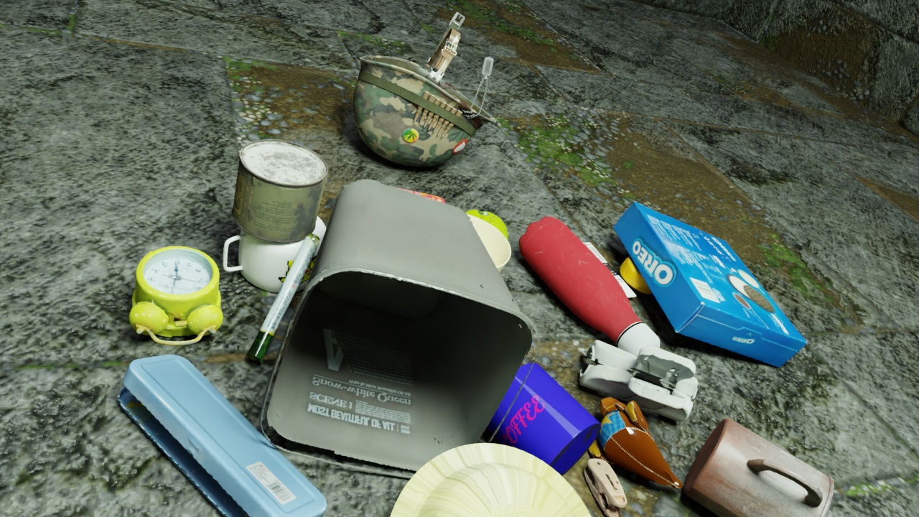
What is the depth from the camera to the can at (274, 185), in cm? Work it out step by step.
Edges: (280, 140), (280, 243)
Physical size across the view ~ 11.0 cm
Size in the image = 243 - 140 = 103 px
Focal length ~ 660 px
Depth = focal length * physical size / size in the image = 660 * 11.0 / 103 = 70.5 cm
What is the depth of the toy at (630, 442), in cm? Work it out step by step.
Edges: (590, 446), (682, 485)
Physical size across the view ~ 10.2 cm
Size in the image = sqrt((682 - 590)**2 + (485 - 446)**2) = 100 px
Depth = focal length * physical size / size in the image = 660 * 10.2 / 100 = 67.3 cm
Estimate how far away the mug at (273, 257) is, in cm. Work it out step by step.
Edges: (222, 262), (321, 243)
Physical size across the view ~ 11.3 cm
Size in the image = sqrt((321 - 222)**2 + (262 - 243)**2) = 101 px
Depth = focal length * physical size / size in the image = 660 * 11.3 / 101 = 73.8 cm
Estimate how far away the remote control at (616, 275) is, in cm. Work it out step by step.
Edges: (587, 241), (633, 298)
Physical size across the view ~ 10.6 cm
Size in the image = sqrt((633 - 587)**2 + (298 - 241)**2) = 73 px
Depth = focal length * physical size / size in the image = 660 * 10.6 / 73 = 95.8 cm
